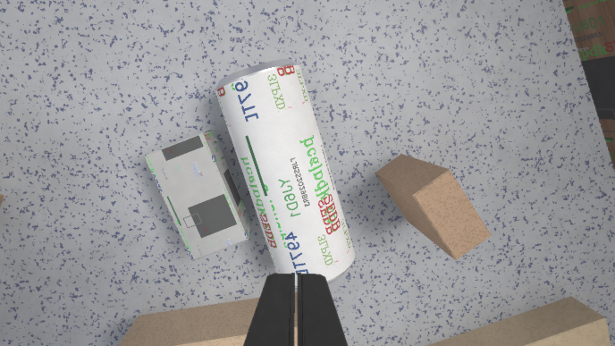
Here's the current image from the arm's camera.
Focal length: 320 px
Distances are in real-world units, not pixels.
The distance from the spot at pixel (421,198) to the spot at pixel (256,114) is 10 centimetres.
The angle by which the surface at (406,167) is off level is 90 deg.
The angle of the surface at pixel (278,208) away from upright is 66 deg.
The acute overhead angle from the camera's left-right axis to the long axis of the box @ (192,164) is 69 deg.
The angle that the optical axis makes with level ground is 78 deg.
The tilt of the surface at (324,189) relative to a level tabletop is 43 deg.
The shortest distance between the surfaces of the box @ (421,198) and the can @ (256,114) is 3 centimetres.
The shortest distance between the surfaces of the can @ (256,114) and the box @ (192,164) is 1 centimetre.
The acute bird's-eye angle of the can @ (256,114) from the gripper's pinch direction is 73 deg.
